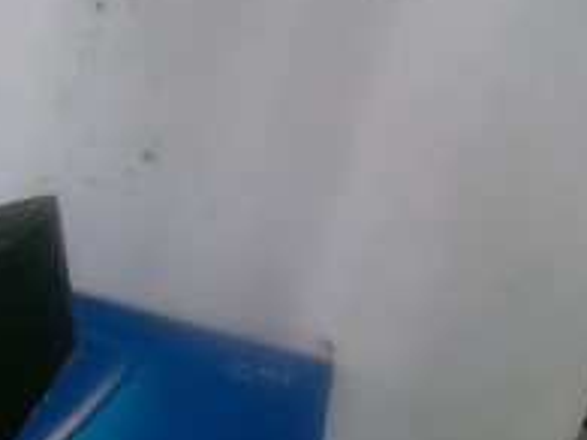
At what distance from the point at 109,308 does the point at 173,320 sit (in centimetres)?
3.3

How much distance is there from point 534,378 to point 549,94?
151mm

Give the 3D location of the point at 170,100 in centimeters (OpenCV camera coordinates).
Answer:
(-6.1, -5.9, 32.4)

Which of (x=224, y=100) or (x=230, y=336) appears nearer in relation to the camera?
(x=224, y=100)

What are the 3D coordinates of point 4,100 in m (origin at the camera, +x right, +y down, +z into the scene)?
(-0.146, -0.060, 0.334)

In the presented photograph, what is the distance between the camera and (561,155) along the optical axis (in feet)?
1.017

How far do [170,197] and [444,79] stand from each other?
0.149 metres

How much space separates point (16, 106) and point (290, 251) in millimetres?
157

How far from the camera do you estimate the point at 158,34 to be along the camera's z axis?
315 millimetres

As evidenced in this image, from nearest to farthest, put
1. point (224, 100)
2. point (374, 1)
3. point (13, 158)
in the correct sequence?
1. point (374, 1)
2. point (224, 100)
3. point (13, 158)

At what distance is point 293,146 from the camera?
0.324 metres

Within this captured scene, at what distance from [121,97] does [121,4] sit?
45 mm

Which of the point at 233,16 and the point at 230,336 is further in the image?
the point at 230,336

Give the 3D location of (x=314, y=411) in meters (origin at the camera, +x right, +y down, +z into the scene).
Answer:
(0.010, 0.089, 0.309)

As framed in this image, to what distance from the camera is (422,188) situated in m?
0.322

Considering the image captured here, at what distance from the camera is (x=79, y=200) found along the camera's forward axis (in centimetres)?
34.5

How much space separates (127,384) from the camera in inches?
11.50

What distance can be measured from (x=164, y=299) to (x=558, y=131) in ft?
0.722

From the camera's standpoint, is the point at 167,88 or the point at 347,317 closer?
the point at 167,88

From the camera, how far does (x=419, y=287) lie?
33.8 centimetres

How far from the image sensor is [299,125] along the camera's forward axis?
1.050 ft

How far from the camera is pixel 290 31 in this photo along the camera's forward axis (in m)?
0.308

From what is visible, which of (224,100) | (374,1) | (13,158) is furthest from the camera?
(13,158)
